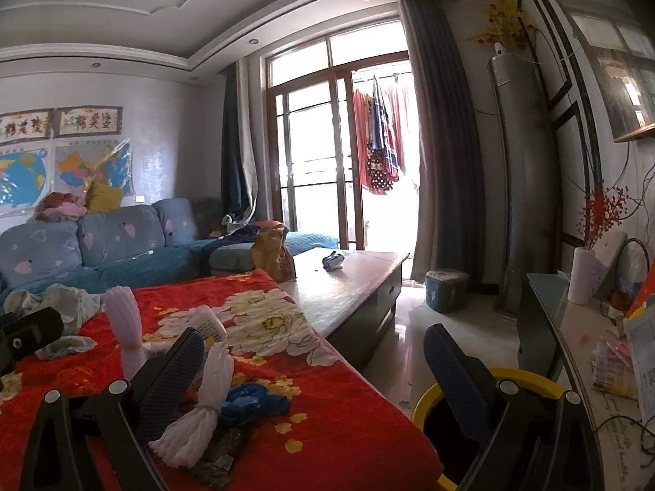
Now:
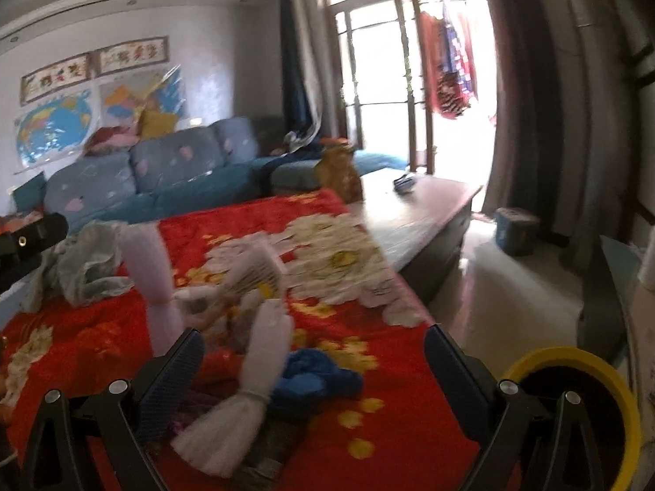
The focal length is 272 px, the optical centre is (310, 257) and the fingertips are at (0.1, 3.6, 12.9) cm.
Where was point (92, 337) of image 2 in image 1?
[72, 375]
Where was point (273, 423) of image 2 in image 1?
[223, 431]
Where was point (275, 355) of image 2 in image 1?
[222, 380]
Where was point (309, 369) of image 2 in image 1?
[248, 394]
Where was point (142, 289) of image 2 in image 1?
[119, 336]
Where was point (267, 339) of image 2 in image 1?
[216, 368]
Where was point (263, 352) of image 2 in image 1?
[214, 377]
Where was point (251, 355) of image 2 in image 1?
[205, 380]
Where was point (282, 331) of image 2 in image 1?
[227, 364]
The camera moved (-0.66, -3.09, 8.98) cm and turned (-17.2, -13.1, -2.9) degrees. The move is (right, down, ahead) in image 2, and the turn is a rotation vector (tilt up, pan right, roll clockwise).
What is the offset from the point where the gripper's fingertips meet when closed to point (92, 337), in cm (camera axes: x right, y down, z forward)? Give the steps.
Match in image 1: (72, 375)
Lens distortion: too large to triangulate
Estimated depth ≈ 20.7 cm
Right of the camera ≈ -22.9 cm
Down from the camera ≈ 8.4 cm
From the fingertips = (right, down, depth) - fingertips = (-22.9, 8.4, 20.7) - (0.1, 3.6, 12.9) = (-23.0, 4.8, 7.8) cm
If I closed now, would that point be between the fingertips? no
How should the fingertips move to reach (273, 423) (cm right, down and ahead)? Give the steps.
Match in image 1: (223, 431)
Lens distortion: too large to triangulate
Estimated depth ≈ 17.0 cm
Right of the camera ≈ -2.7 cm
Down from the camera ≈ 12.1 cm
From the fingertips = (right, down, depth) - fingertips = (-2.7, 12.1, 17.0) - (0.1, 3.6, 12.9) = (-2.8, 8.5, 4.1) cm
If I closed now, would that point be between the fingertips? no
